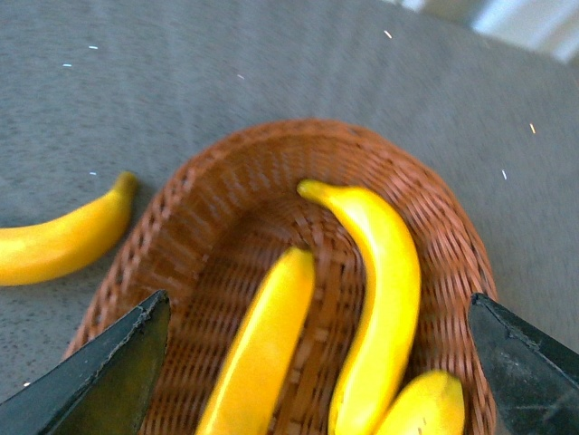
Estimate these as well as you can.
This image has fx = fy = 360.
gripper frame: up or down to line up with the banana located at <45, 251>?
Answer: Down
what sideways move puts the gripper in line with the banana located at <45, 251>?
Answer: Left by 6.8 inches
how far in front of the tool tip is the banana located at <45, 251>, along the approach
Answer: Approx. 4.8 inches
